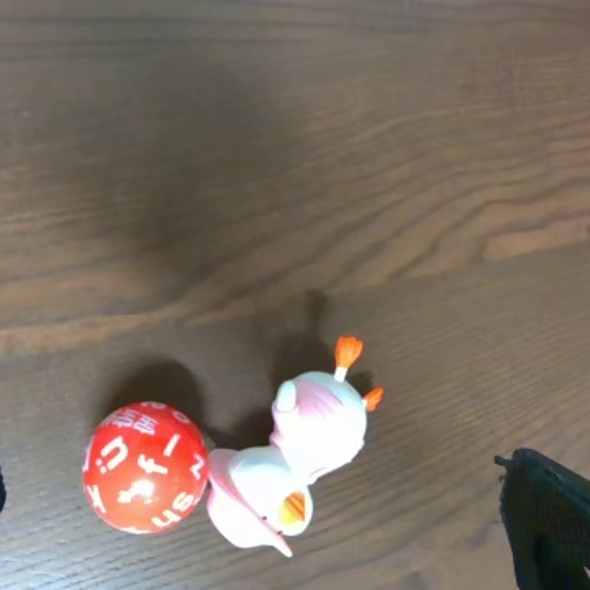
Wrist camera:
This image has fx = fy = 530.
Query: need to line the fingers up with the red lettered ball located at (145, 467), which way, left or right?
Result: Left
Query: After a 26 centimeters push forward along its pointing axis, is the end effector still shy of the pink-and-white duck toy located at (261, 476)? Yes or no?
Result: No
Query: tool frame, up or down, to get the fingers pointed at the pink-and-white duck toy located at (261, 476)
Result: Down
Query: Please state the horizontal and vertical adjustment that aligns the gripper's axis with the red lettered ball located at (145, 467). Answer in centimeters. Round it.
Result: Left by 5 centimeters / down by 11 centimeters
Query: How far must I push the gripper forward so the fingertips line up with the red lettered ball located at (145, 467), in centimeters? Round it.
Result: 12 centimeters
